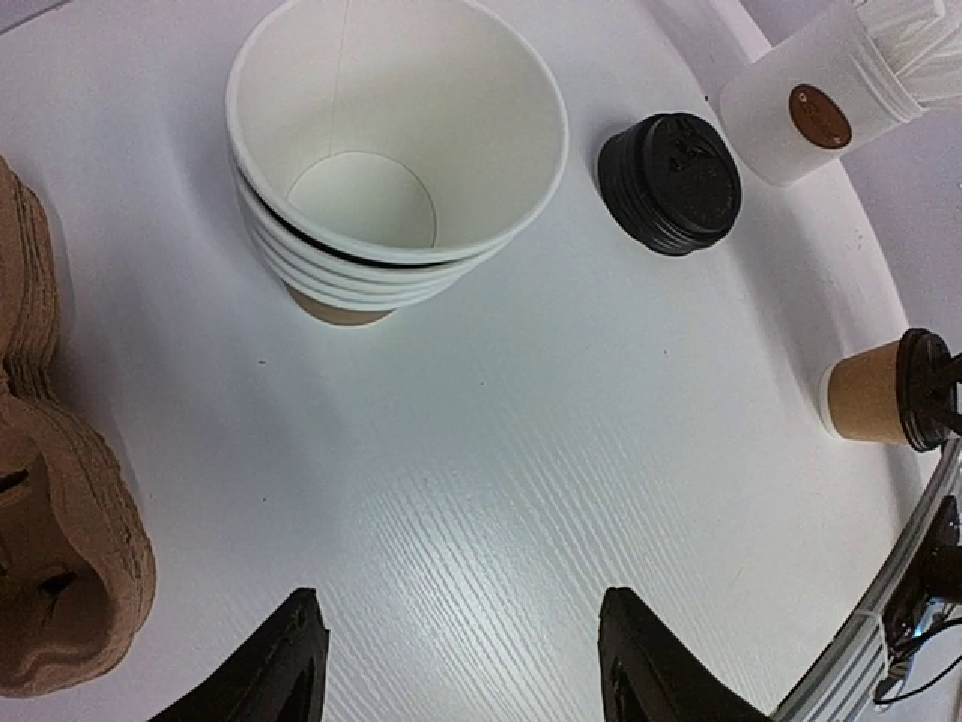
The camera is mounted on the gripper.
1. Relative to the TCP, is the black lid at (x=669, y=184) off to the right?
yes
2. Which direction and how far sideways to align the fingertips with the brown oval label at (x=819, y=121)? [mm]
right 254 millimeters
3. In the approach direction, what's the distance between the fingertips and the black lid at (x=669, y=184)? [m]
0.228 meters
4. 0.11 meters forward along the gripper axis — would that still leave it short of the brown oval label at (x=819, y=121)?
yes
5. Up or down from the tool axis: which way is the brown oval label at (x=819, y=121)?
up
